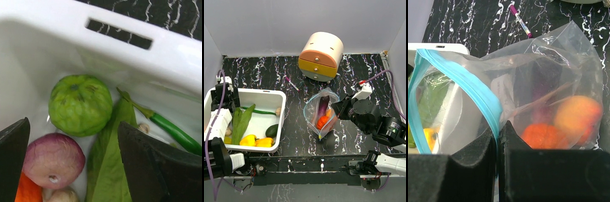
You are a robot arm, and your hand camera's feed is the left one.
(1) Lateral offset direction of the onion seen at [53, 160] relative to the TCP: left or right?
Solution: left
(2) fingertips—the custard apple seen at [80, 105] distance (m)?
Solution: 0.036 metres
